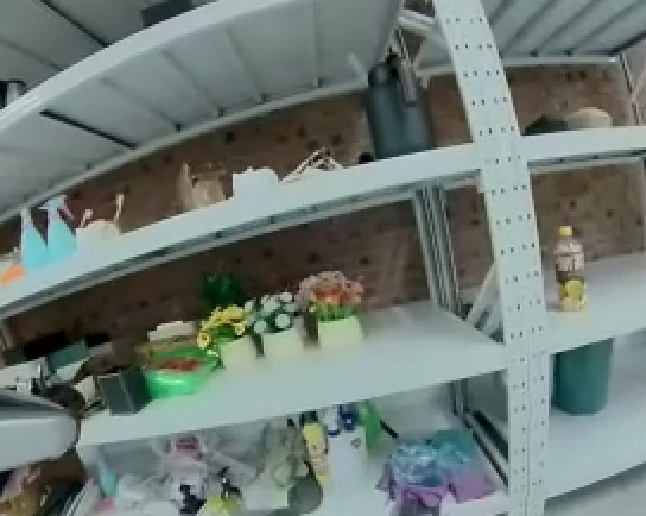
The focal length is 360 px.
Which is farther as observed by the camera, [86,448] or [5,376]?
[86,448]

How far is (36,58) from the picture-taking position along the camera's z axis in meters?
1.079

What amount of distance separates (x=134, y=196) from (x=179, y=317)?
20.91 inches

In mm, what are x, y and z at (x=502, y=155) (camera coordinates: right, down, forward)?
(359, -216, 702)

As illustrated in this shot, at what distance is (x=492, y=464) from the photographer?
0.953m

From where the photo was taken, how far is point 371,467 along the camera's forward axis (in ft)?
3.293

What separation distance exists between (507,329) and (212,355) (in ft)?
2.668

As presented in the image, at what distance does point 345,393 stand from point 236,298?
54.0 cm

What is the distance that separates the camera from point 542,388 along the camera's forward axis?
2.376 ft

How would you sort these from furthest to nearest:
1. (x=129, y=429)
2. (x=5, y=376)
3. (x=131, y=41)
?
1. (x=5, y=376)
2. (x=129, y=429)
3. (x=131, y=41)

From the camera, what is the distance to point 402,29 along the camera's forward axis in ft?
3.959

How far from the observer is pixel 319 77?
46.09 inches

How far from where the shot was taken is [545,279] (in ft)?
3.878

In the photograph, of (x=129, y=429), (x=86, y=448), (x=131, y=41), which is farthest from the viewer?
(x=86, y=448)

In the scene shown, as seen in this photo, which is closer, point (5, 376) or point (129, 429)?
point (129, 429)

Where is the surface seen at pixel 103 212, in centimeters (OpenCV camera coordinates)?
(-90.9, -22.1, 138.5)

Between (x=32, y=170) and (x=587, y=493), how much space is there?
213.7 centimetres

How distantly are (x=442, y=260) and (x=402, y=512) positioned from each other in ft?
2.813

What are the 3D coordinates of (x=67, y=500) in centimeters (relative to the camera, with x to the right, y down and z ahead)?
(-93.5, 82.9, 92.3)

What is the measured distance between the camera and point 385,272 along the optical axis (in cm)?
139.1

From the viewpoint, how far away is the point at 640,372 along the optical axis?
1.114 m

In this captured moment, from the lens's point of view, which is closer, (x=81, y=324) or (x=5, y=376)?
(x=5, y=376)

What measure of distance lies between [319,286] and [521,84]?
116.1cm
